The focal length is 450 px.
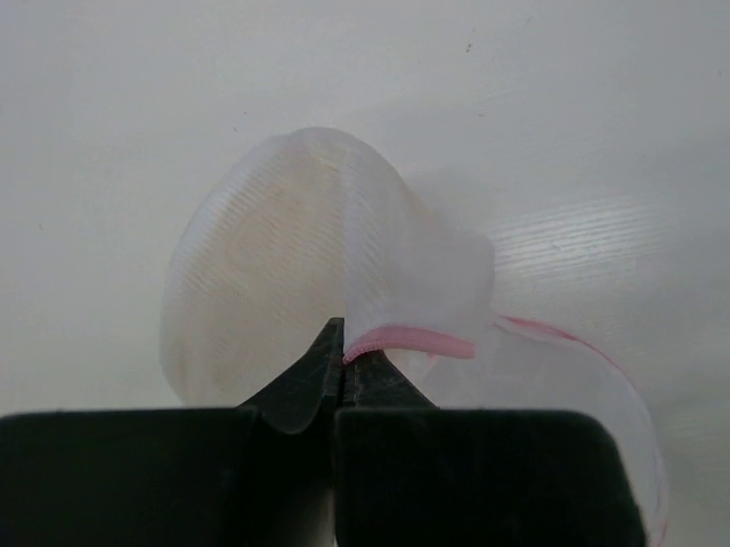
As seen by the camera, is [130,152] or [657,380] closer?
[657,380]

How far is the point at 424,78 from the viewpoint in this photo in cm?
32.3

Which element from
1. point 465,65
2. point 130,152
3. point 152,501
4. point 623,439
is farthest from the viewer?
point 130,152

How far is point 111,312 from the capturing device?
1.154 feet

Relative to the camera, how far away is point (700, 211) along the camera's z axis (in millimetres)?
292

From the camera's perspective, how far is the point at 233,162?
0.342 m

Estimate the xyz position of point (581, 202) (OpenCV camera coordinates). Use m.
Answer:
(0.145, -0.053, 0.303)

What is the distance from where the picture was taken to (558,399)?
0.297 meters

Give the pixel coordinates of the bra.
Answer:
(268, 274)

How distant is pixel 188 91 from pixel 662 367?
39.9 cm

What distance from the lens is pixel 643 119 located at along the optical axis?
0.982 ft

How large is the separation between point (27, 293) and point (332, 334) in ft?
1.180

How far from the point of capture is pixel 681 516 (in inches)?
11.28

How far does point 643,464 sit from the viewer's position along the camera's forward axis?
0.288 m

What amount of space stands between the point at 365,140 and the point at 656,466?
29.7 cm

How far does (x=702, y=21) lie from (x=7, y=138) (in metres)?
0.536

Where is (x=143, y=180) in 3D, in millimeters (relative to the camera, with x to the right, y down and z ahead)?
(-179, -79, 352)

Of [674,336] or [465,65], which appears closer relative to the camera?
[674,336]

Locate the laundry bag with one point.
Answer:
(308, 245)
